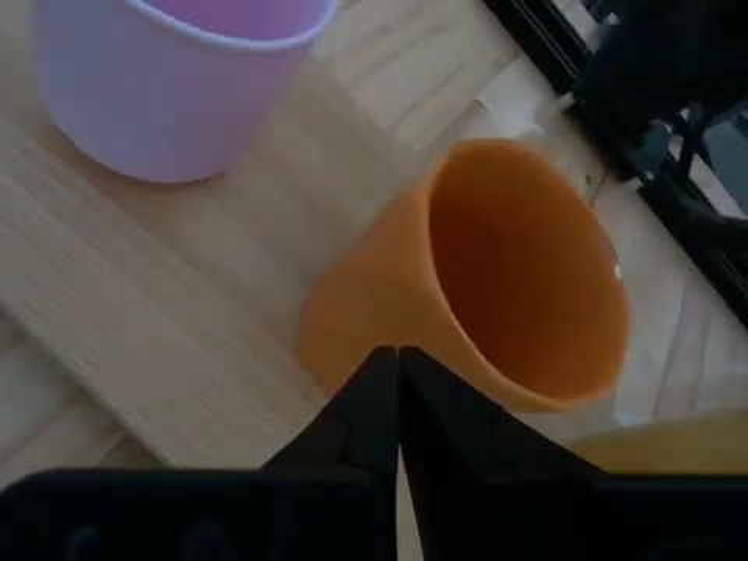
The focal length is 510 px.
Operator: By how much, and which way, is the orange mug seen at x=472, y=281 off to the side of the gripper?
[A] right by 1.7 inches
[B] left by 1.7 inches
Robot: [A] right by 1.7 inches
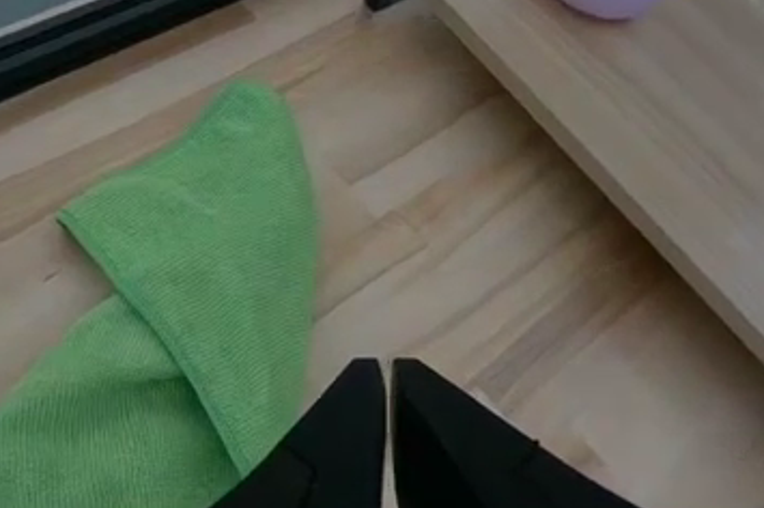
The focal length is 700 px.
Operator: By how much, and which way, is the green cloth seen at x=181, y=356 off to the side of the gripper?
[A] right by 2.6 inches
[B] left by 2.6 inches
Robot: [B] left by 2.6 inches
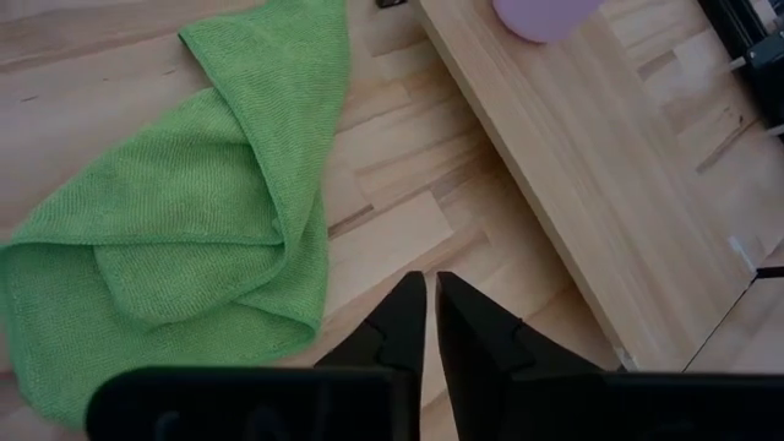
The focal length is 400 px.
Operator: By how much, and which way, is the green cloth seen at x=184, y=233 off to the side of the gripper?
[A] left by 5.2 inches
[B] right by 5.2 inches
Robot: [A] left by 5.2 inches
